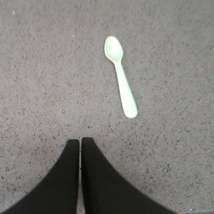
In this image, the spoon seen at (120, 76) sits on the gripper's right.
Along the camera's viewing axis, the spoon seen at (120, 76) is 0.374 meters out.
